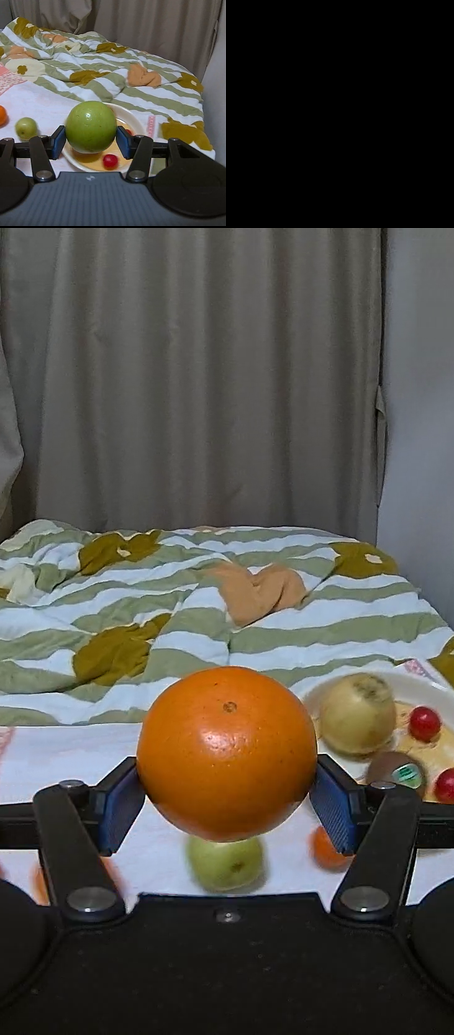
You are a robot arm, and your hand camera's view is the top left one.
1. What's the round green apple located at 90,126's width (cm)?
4.4 cm
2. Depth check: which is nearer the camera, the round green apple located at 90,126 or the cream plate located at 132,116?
The round green apple
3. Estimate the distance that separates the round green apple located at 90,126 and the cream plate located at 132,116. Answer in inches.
11.4 in
